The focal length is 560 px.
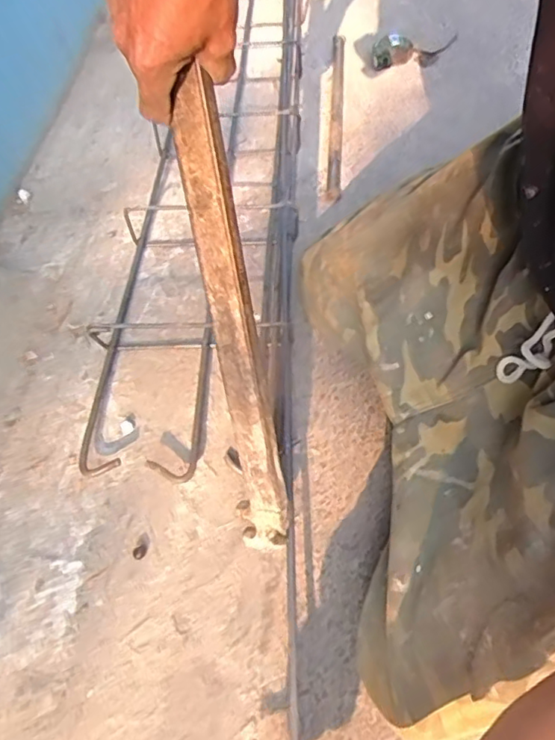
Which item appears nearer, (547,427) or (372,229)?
(547,427)

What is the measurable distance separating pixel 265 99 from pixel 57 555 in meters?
0.884

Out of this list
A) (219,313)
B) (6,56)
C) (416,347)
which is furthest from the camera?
(6,56)

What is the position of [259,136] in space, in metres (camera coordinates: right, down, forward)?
(-0.033, -0.441, 1.026)

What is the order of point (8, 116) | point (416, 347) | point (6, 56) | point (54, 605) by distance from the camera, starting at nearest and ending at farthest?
point (416, 347) → point (54, 605) → point (6, 56) → point (8, 116)

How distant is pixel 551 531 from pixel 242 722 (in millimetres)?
355

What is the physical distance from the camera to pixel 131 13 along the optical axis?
1.114 ft

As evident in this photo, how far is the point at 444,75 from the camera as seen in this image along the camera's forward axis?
3.448 ft

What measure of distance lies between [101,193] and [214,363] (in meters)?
0.415

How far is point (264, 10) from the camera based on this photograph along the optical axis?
51.52 inches

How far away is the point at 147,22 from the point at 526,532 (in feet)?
1.384

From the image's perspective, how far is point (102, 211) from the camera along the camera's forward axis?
3.064ft

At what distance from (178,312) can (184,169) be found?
40.1cm

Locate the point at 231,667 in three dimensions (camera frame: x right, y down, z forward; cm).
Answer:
(-4.2, 28.6, 58.9)

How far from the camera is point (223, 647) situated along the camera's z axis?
23.56 inches

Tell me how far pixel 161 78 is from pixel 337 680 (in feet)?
1.797

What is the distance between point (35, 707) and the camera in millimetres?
579

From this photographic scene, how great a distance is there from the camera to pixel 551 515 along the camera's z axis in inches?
15.38

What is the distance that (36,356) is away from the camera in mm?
775

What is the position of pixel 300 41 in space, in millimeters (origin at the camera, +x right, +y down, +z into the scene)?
(52, -736, 1190)

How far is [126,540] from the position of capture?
65.5cm

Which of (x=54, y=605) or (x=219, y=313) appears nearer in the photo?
(x=219, y=313)
